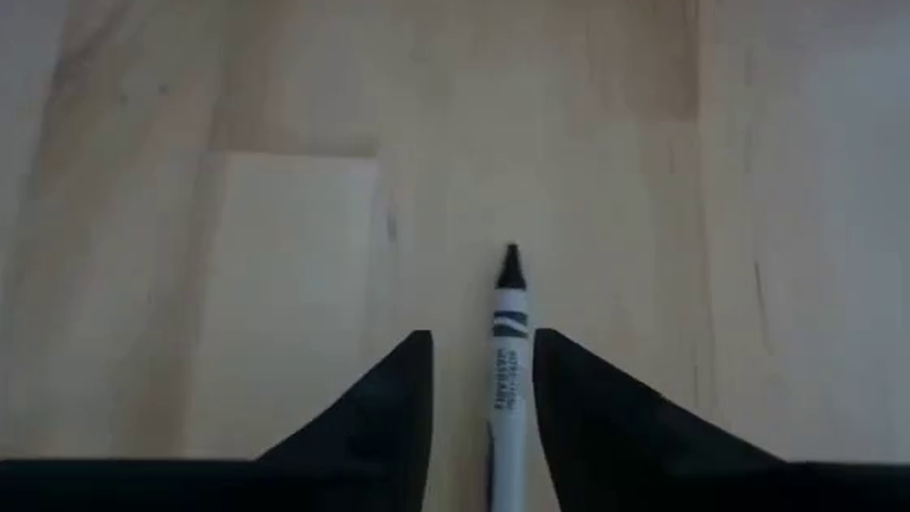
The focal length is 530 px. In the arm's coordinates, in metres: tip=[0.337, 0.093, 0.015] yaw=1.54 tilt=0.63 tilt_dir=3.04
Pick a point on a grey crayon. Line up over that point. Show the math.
Grey crayon: at (502, 405)
Where the gripper would land: (473, 360)
Gap right in the picture ≈ 0.004 m
Gap up in the picture ≈ -0.011 m
Picture right, in the arm's axes = (cos(yaw), sin(yaw)) = (cos(1.54), sin(1.54)) = (0.031, 1.000)
Picture up, in the arm's axes = (-sin(yaw), cos(yaw)) = (-1.000, 0.031)
Move = gap right × picture right + gap up × picture up = 0.004 × (0.031, 1.000) + (-0.011) × (-1.000, 0.031) = (0.011, 0.004) m
Target = tip + move = (0.337, 0.093) + (0.011, 0.004) = (0.348, 0.097) m
Length of the move = √(0.011² + 0.004²) = 0.012 m
Lined up before the move (within 0.02 m)? 0.012 < 0.02, so yes
